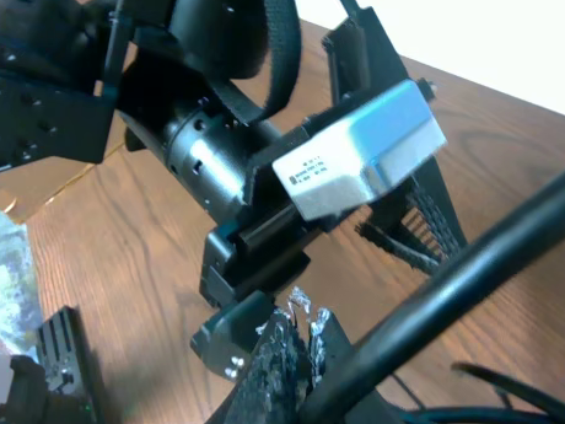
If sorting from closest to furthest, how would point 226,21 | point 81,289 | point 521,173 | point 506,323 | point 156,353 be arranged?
1. point 226,21
2. point 506,323
3. point 521,173
4. point 156,353
5. point 81,289

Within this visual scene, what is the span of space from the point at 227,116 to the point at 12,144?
0.09 meters

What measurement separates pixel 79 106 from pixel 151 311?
1.651ft

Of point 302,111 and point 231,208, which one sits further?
point 302,111

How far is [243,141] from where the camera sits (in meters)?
0.19

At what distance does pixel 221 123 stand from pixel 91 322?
0.58 meters

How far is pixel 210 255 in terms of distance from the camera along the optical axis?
15.9cm

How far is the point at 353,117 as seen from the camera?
110 millimetres

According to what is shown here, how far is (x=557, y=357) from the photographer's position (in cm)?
37.7

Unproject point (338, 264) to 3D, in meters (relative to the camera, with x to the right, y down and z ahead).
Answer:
(0.076, 0.071, 0.533)

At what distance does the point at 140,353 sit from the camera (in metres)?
0.58

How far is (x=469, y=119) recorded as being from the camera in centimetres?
58.5

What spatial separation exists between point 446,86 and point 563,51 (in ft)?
0.62

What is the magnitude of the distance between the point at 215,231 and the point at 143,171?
2.450 feet

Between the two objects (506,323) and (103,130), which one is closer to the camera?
(103,130)

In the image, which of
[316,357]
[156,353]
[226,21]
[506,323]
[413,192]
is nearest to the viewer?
[316,357]

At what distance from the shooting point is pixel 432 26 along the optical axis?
620 mm

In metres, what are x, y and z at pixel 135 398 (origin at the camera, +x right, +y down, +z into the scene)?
(-0.195, 0.249, 0.539)

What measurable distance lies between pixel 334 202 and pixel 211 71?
0.10m

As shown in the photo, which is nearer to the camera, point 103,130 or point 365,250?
point 103,130

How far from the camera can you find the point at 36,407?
443mm

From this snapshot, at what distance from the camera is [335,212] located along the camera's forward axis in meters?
0.13

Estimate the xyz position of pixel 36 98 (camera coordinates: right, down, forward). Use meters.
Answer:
(-0.099, -0.045, 0.162)
